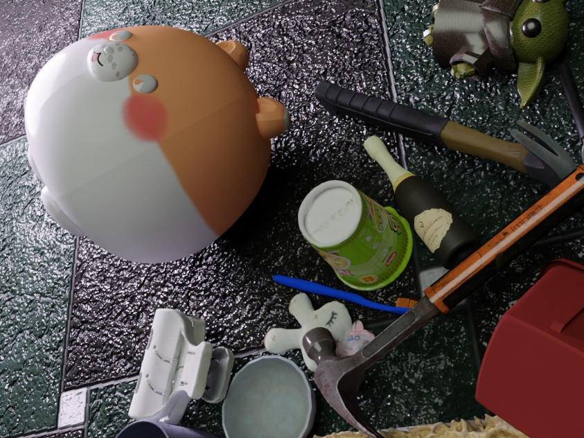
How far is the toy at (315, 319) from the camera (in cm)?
67.2
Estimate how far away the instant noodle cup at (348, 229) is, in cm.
66.0
